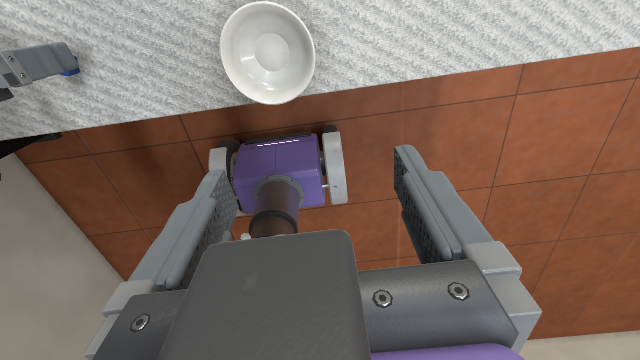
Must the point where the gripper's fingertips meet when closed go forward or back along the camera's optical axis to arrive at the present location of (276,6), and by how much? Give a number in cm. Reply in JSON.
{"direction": "forward", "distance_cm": 15.4}

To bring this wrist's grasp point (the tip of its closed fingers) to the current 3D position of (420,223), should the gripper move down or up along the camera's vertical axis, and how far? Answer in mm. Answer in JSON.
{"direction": "down", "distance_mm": 20}

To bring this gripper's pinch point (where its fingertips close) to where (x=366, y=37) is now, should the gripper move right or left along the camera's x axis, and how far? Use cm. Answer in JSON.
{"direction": "right", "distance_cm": 6.9}

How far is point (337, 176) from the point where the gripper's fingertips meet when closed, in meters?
0.899

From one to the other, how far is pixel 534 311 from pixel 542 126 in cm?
166.9

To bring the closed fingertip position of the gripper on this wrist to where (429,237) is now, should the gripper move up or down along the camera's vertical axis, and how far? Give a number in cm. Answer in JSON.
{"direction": "down", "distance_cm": 2.3}

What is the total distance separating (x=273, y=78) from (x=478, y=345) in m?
0.392

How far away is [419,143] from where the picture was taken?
4.508 ft

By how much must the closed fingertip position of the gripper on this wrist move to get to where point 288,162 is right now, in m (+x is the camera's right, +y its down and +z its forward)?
(-0.119, -0.068, 0.910)

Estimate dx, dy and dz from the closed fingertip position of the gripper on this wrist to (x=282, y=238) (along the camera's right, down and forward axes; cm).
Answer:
(-0.3, 1.3, -10.2)

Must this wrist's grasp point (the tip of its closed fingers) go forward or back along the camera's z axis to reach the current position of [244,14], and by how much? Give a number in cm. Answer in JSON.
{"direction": "forward", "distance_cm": 16.7}

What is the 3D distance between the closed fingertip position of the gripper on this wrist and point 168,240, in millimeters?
79

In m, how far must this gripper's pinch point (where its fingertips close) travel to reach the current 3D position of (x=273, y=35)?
0.286

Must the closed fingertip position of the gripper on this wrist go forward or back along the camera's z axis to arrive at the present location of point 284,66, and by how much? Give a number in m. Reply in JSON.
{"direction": "forward", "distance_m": 0.226}

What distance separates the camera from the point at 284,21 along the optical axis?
34.6cm

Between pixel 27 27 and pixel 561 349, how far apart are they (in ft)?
12.100

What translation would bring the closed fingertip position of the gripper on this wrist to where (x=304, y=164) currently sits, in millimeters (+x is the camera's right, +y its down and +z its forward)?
(-55, -59, 893)

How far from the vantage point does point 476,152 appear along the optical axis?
55.48 inches

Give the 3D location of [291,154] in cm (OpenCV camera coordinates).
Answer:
(-11.5, -10.3, 109.2)

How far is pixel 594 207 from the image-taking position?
1634 mm
